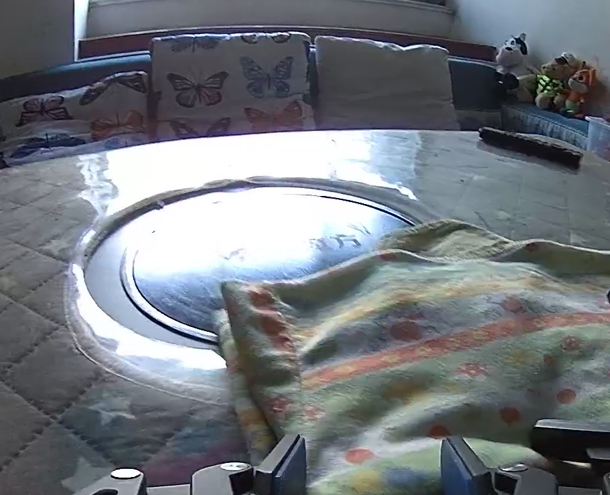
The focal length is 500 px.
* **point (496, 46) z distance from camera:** 2.41 metres
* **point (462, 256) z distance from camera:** 0.31 metres
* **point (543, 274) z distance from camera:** 0.29 metres
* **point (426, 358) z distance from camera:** 0.21 metres
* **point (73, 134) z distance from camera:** 1.58 metres
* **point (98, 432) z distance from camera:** 0.19 metres
